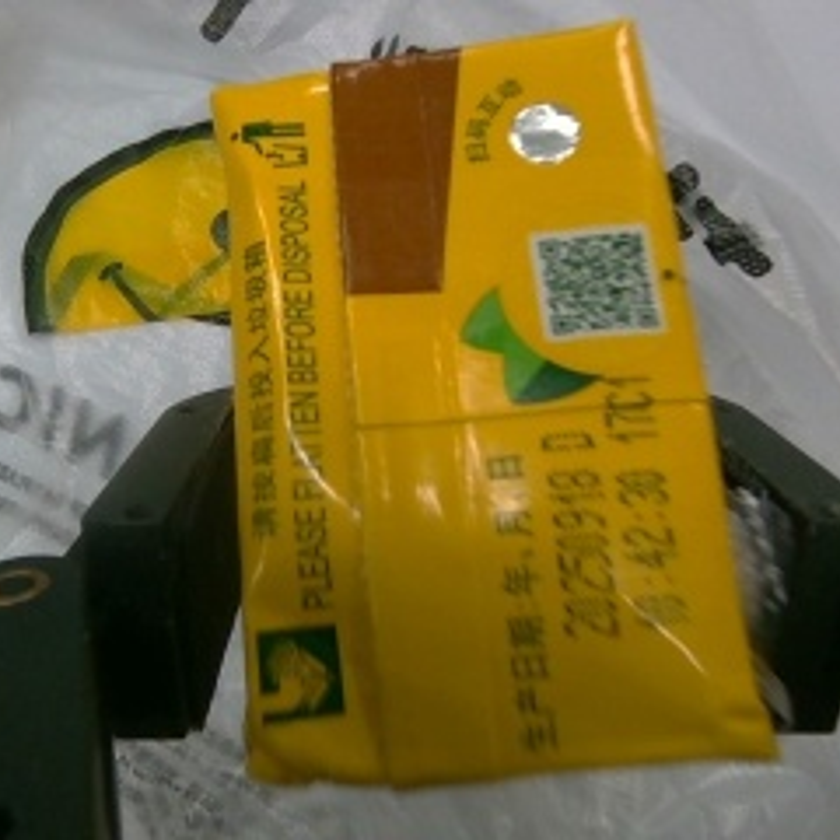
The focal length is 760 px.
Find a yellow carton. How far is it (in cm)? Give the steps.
Location: (495, 635)
Opposite edges: (240, 427), (704, 388)
Size in the image = sqrt((704 - 240)^2 + (427 - 388)^2) = 466 px
Real size: about 4.9 cm
Distance from the camera = focal length * real size / size in the image = 760 * 4.9 / 466 = 8.0 cm
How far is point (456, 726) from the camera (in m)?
0.08
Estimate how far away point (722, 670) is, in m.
0.08
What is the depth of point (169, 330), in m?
0.18
